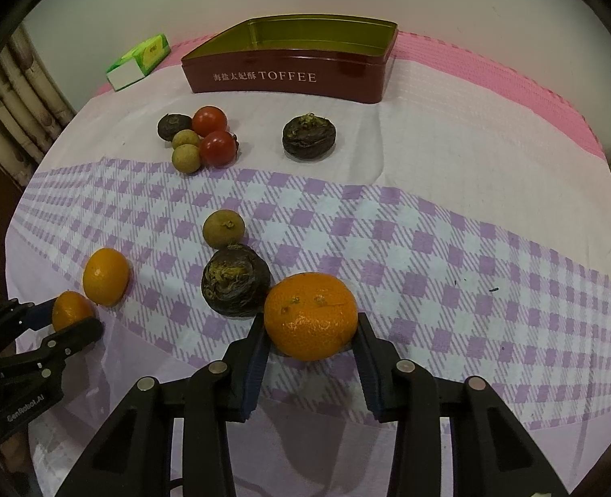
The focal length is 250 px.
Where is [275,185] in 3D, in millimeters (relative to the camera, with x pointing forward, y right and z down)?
(162, -20, -42)

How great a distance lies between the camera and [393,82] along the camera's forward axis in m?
0.220

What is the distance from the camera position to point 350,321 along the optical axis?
9.7 centimetres

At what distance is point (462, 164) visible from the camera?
0.159 metres

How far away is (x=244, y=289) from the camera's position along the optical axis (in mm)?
111

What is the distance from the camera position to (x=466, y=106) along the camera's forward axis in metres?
0.199

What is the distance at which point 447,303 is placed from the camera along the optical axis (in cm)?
11.6

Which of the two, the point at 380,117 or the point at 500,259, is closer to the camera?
the point at 500,259

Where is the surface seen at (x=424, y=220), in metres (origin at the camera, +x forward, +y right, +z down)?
(0.137, 0.072, -0.017)

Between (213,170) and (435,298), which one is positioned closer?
(435,298)

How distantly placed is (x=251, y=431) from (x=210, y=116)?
0.723ft

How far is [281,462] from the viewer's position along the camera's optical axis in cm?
8.7

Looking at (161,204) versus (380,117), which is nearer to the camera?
(161,204)

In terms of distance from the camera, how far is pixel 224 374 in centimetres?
7.1

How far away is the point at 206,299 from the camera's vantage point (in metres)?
0.114

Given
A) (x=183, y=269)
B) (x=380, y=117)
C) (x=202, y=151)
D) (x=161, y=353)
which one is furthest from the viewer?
(x=380, y=117)

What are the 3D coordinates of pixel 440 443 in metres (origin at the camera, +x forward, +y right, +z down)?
(0.040, 0.033, 0.047)

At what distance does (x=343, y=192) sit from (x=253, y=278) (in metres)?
0.080

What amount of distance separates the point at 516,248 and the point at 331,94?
203 millimetres

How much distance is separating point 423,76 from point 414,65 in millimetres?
34

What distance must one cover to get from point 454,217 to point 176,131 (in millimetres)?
236

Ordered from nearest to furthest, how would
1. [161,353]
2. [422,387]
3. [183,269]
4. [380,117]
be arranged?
[422,387]
[161,353]
[183,269]
[380,117]

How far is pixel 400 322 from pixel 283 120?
7.18 inches
